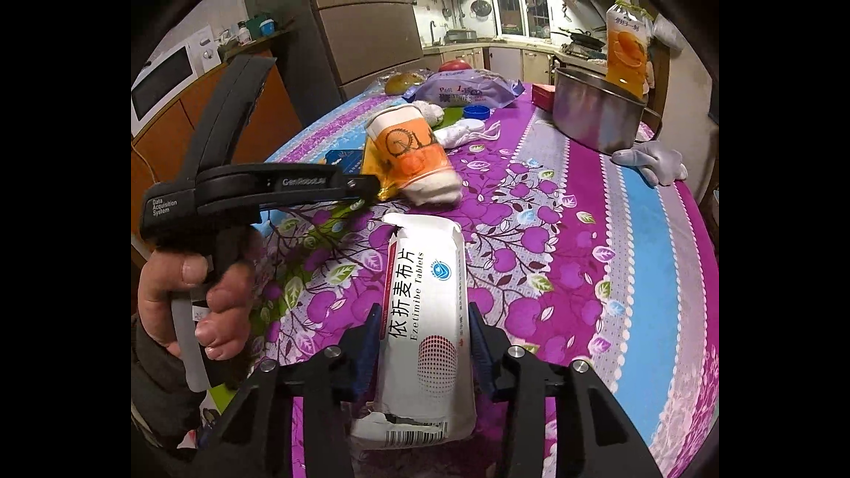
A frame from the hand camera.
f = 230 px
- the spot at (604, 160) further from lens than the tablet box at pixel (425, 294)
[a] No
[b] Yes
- b
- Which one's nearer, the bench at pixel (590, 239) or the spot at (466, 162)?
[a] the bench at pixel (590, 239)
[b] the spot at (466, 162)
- a
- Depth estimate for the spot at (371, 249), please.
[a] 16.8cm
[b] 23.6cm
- a
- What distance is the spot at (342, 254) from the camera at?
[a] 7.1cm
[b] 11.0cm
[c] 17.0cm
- c
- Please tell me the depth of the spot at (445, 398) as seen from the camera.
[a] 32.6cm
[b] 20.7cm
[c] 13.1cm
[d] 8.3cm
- d
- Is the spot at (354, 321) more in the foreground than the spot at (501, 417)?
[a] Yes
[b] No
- b
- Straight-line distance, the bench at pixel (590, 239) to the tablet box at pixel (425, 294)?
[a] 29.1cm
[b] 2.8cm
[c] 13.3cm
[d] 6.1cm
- c
